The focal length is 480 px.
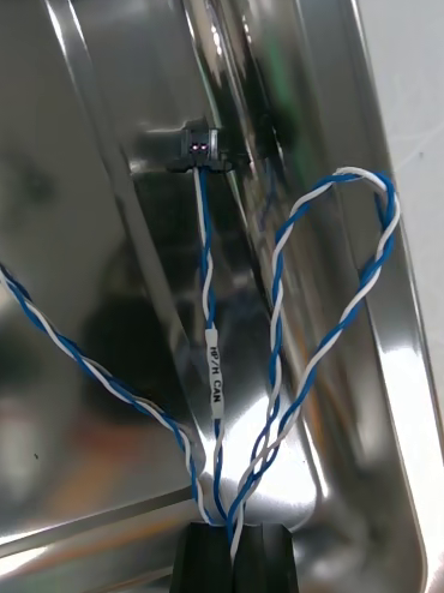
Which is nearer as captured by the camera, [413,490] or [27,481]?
[413,490]

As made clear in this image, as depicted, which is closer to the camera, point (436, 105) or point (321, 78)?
point (321, 78)

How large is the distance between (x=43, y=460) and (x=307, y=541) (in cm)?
8.3

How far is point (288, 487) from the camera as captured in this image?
0.141 m

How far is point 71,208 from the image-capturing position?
119mm

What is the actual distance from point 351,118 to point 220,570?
0.090 m

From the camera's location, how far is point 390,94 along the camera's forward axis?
0.118m

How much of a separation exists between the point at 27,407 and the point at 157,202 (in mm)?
66

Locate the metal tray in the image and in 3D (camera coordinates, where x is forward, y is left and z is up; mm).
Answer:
(406, 403), at (104, -41, -24)

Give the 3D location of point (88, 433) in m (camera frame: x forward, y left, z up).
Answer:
(0.133, 0.037, -0.039)

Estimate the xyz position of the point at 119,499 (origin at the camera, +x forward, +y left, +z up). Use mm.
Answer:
(138, 30, -60)

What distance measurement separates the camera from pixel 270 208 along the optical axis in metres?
0.118

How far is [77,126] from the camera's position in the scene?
11.5 cm

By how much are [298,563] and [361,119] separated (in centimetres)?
12.7

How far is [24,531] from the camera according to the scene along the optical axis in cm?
13.9

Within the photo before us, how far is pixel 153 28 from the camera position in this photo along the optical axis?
11.0 cm

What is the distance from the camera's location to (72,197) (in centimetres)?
11.8

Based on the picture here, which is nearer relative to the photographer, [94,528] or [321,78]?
[321,78]
